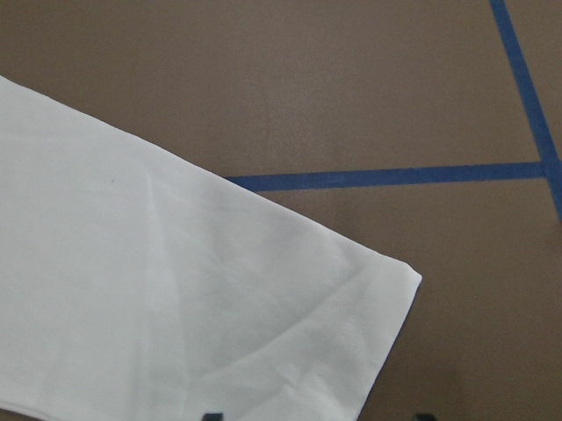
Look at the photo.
What's the depth to the spot at pixel 77,237? In mm, please. Just the number.
217
What's the depth to the spot at pixel 504,89? In mm, please. Just the number.
246
What's the depth to the spot at pixel 264,244? In mm, please. Just the number.
210
What's the depth to the spot at pixel 464,220? In mm, please. Just the number.
214
What's the depth to the spot at pixel 350,364? In mm, please. Just the number.
186
What's the depth to the spot at pixel 479,97? In mm, please. Just the number.
244
In the actual world, the spot at pixel 350,364 is how far from the spot at pixel 77,237? In mm, please. Just the number.
155
